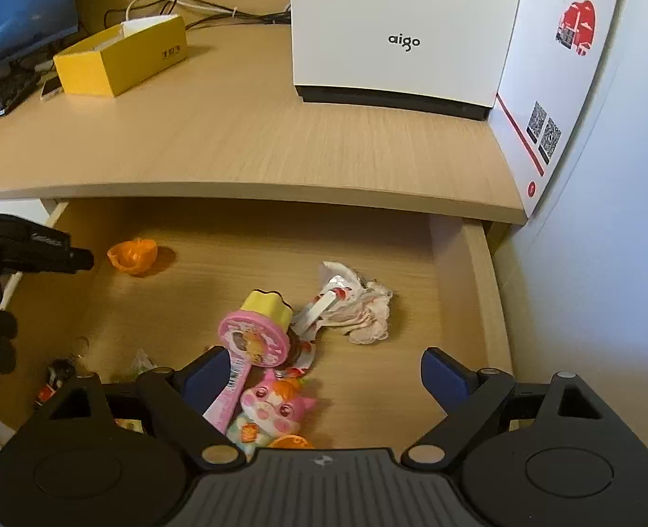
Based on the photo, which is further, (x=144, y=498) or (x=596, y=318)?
(x=596, y=318)

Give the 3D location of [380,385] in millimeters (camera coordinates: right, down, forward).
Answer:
(49, 105, 297)

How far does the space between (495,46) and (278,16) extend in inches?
19.79

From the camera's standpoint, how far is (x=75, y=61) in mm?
384

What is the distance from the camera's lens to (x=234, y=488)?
4.9cm

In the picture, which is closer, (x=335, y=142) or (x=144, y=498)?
(x=144, y=498)

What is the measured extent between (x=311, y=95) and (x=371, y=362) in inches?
10.70

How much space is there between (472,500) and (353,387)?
0.859ft

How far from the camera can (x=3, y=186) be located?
0.924 ft

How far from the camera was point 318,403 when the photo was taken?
11.30 inches

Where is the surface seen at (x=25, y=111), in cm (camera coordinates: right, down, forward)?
(-53.6, -28.4, 44.3)

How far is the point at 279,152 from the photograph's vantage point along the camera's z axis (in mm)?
294

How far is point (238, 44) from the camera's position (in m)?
0.52

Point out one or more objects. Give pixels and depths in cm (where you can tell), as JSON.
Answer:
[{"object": "yellow box", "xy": [123, 62], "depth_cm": 40.0}, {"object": "crumpled white wrapper", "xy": [352, 303], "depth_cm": 32.0}, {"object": "white aigo case", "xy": [399, 27], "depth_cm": 28.9}, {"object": "pink-and-yellow toy", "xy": [259, 331]}, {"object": "pink cat-faced toy", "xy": [273, 408], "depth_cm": 25.8}, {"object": "orange pumpkin-shaped cup", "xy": [133, 256], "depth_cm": 36.1}]

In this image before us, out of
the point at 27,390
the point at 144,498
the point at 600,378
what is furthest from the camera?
the point at 27,390

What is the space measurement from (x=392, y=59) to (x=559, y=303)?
0.885 ft

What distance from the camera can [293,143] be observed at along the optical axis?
0.30m

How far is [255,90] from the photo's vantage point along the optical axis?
37.8 cm
